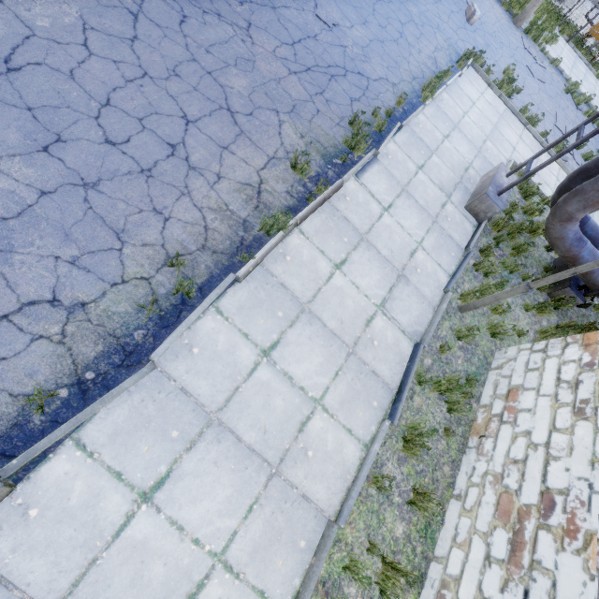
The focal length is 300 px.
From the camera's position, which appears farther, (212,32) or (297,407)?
(212,32)

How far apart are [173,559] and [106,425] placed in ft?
4.95

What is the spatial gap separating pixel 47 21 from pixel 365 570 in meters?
8.74

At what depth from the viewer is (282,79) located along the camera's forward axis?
20.2ft

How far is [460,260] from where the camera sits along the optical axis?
6664 millimetres

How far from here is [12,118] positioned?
375 cm

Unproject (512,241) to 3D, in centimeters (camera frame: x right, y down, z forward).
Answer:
(552, -149, 777)

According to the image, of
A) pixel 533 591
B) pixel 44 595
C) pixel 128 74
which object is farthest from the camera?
pixel 128 74

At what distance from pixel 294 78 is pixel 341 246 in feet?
13.0

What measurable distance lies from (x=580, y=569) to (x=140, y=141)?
24.0ft

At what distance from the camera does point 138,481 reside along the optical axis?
3.11m

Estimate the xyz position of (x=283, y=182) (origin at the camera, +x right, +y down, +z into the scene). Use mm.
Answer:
(-287, -2044, 5254)

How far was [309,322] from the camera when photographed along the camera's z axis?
4.56 m

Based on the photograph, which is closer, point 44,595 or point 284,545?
point 44,595

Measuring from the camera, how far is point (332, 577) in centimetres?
356

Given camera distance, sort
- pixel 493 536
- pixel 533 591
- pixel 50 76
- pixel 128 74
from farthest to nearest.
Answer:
pixel 128 74
pixel 50 76
pixel 493 536
pixel 533 591

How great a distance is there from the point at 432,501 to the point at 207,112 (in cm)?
693

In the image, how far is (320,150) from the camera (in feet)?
19.5

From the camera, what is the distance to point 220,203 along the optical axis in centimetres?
459

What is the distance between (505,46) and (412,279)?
14.8m

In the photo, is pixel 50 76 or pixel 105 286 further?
pixel 50 76

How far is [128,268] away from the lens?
3742 mm

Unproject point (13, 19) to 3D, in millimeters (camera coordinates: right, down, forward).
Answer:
(-3987, -3908, 4176)
